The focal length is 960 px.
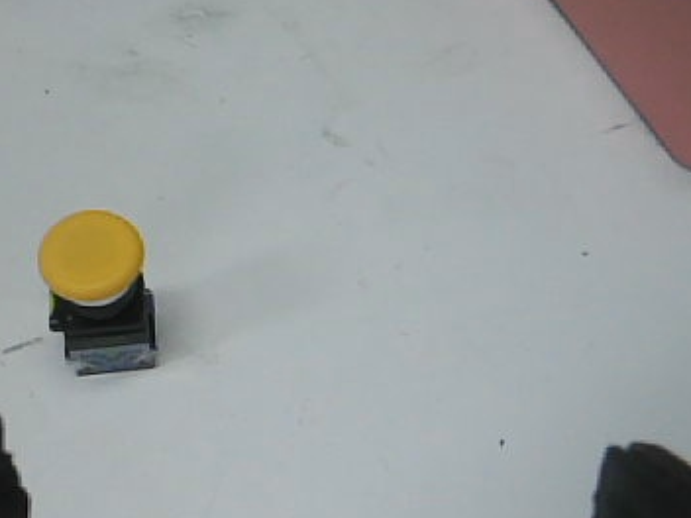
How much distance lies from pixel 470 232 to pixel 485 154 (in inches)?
1.89

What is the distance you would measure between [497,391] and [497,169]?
119 millimetres

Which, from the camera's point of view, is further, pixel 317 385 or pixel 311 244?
pixel 311 244

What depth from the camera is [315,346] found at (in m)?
0.419

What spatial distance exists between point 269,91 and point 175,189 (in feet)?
0.251

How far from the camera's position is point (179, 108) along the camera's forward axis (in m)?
0.482

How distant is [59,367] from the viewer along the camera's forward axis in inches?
15.89

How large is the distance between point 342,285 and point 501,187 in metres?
0.097

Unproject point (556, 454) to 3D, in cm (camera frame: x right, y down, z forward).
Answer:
(8.8, 8.2, 40.3)

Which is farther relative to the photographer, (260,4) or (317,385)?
(260,4)

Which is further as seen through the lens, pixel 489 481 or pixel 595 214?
pixel 595 214

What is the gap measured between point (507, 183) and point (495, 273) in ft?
0.172

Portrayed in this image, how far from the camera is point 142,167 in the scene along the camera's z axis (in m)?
0.461

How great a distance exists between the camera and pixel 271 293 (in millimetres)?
431

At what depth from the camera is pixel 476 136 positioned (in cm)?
48.7

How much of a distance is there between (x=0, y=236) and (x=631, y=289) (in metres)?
0.289

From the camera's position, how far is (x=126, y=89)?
0.485 metres

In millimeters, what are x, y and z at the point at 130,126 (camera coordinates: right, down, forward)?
(-106, -65, 473)

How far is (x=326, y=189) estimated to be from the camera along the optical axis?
0.464 meters

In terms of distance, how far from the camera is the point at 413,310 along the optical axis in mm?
432

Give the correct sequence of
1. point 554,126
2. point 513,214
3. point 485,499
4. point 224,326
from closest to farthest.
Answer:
point 485,499 → point 224,326 → point 513,214 → point 554,126

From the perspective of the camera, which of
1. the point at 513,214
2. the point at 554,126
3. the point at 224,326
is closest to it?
the point at 224,326

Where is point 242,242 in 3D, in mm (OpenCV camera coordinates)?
(-48, -8, 444)
